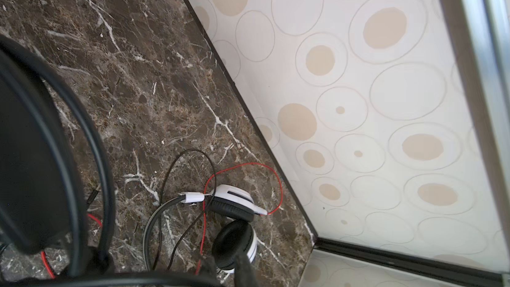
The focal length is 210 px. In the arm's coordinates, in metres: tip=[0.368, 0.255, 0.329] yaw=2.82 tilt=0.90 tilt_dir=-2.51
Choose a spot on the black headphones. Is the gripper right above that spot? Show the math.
Black headphones: pixel (235, 240)
Going straight down, the gripper lands at: (110, 216)
Error right in the image ≈ 0.207 m
Error up in the image ≈ -0.048 m
Image right, in the arm's axes = (cos(yaw), sin(yaw)) = (cos(2.82), sin(2.82)) = (-0.949, 0.316)
Image up, in the arm's axes = (-sin(yaw), cos(yaw)) = (-0.316, -0.949)
Move = error right * image right + error up * image up = 0.207 * (-0.949, 0.316) + (-0.048) * (-0.316, -0.949) = (-0.181, 0.111) m
New position = tip + move = (0.368, 0.255) + (-0.181, 0.111) = (0.187, 0.366) m
Length of the move = sqrt((-0.181)^2 + 0.111^2) = 0.212 m
Lined up (within 0.02 m)? 0.212 >= 0.02, so no
